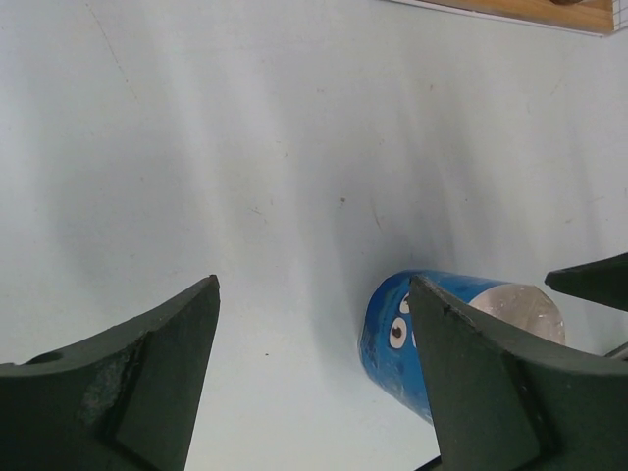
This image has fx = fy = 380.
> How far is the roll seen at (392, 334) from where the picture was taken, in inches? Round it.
11
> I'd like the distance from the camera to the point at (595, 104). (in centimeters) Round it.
42
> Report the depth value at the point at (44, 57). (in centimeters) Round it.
23
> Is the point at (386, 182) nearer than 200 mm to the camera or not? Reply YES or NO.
NO
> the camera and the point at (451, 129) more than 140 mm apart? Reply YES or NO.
YES
